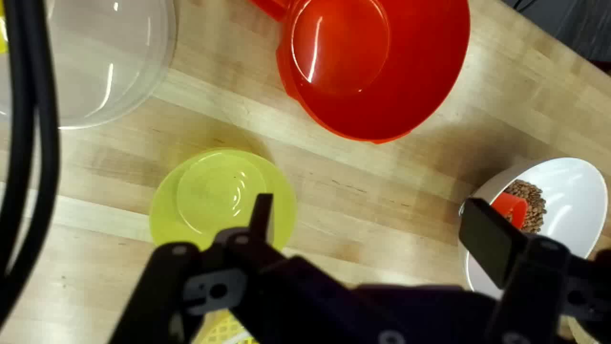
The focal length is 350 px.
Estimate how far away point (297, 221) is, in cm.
36.1
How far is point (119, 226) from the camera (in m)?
0.310
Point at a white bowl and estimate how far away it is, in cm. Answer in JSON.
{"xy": [580, 190], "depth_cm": 39.9}
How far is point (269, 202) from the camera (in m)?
0.144
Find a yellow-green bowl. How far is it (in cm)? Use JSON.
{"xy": [215, 186], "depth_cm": 32.2}
